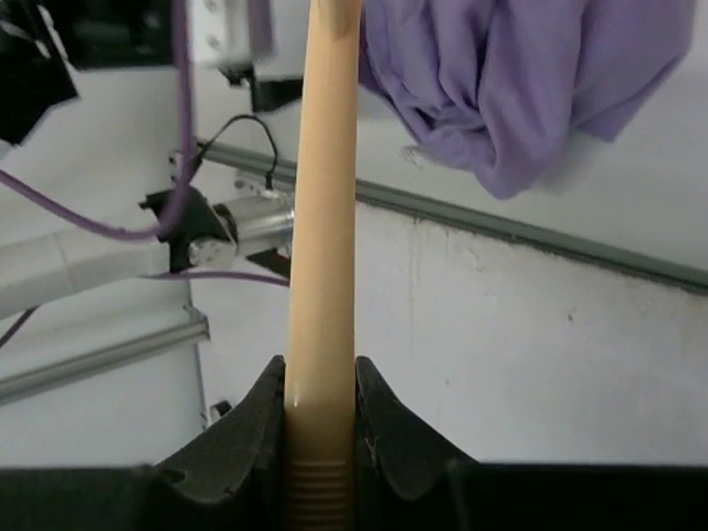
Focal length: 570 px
Query: closer to camera: the spot at (x=511, y=135) or the spot at (x=200, y=399)? Use a full sentence.
Result: Looking at the spot at (x=511, y=135) and the spot at (x=200, y=399), what sits nearer the lens is the spot at (x=511, y=135).
Query: Would the spot at (x=472, y=321) be farther from the viewpoint than the spot at (x=333, y=184)? Return a boolean.
Result: True
Query: please estimate depth for the spot at (x=592, y=33)
Measure in m. Use a full sentence.
Result: Along the camera's viewing axis, the spot at (x=592, y=33) is 0.313 metres out.
Query: Quick one: depth of the spot at (x=497, y=325)? Measure in m. Use a full sentence.
Result: The range from the camera to the spot at (x=497, y=325) is 0.470 metres.
Query: Please give distance of the spot at (x=511, y=135) from the spot at (x=472, y=321). Measure in m. Use a full sentence.
Result: The 3D distance between the spot at (x=511, y=135) and the spot at (x=472, y=321) comes to 0.201 metres.
Query: The spot at (x=110, y=337) is how far from the camera? Measure in m. Use a full sentence.
Result: The camera is separated from the spot at (x=110, y=337) by 0.906 metres.
